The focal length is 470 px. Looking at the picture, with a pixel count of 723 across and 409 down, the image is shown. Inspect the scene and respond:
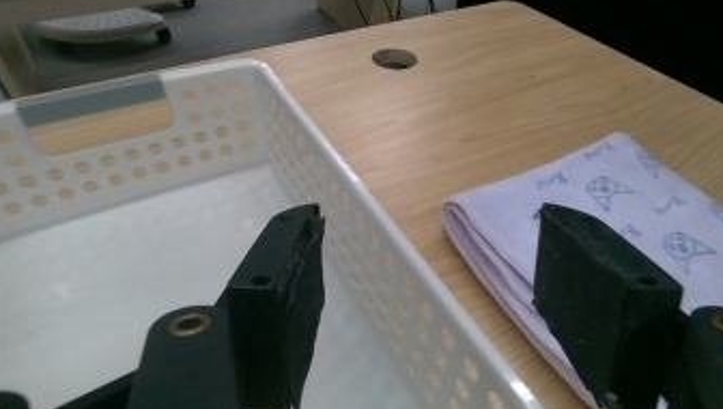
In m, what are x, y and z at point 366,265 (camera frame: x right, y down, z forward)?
(0.003, 0.031, 0.238)

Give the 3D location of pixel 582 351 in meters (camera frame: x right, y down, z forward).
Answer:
(0.039, 0.026, 0.080)

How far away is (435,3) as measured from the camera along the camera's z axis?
1787 millimetres

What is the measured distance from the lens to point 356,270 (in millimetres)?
254

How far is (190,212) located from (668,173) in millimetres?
334

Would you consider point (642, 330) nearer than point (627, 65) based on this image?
Yes

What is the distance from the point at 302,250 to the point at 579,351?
0.053 m

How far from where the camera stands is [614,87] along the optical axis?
1.546 feet

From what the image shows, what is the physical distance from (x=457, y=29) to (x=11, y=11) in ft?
3.778

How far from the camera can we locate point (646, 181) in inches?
12.24

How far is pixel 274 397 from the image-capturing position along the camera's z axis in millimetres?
75

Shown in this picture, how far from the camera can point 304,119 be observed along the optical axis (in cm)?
26.9

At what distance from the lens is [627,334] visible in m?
0.069

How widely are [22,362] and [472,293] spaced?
0.810 feet

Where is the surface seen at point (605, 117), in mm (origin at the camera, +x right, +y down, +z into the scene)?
(229, -82, 428)

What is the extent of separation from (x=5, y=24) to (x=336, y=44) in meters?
1.079

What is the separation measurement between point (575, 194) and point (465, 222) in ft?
0.285

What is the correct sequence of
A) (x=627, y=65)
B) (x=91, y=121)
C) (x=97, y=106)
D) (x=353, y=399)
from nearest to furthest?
(x=353, y=399) < (x=97, y=106) < (x=91, y=121) < (x=627, y=65)

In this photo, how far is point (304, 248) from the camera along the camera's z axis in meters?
0.086

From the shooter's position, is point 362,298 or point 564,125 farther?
point 564,125

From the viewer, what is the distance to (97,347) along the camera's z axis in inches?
9.94

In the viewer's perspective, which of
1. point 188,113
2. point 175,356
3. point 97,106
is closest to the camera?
point 175,356

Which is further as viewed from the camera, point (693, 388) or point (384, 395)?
point (384, 395)
